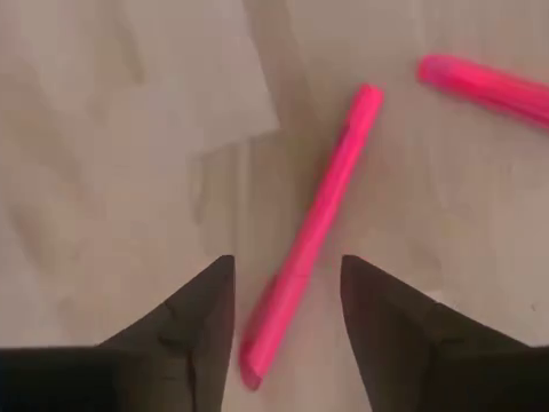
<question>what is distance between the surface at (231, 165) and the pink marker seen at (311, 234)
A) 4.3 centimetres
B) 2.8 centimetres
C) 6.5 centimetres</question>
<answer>A) 4.3 centimetres</answer>
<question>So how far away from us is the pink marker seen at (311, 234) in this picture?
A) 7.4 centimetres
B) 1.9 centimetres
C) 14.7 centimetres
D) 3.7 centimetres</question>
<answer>C) 14.7 centimetres</answer>
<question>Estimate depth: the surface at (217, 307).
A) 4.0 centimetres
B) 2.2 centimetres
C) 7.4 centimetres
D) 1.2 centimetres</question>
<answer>C) 7.4 centimetres</answer>
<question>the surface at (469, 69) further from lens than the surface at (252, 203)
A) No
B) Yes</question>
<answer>A) No</answer>
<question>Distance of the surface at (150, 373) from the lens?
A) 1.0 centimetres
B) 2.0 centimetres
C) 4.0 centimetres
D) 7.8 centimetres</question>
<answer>C) 4.0 centimetres</answer>
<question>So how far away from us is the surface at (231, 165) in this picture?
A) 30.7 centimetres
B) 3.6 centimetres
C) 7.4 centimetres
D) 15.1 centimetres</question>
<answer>D) 15.1 centimetres</answer>
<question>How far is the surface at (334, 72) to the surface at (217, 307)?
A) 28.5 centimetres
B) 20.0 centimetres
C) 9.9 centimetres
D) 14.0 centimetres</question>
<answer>C) 9.9 centimetres</answer>
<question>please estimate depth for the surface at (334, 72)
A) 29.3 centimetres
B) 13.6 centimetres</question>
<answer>B) 13.6 centimetres</answer>
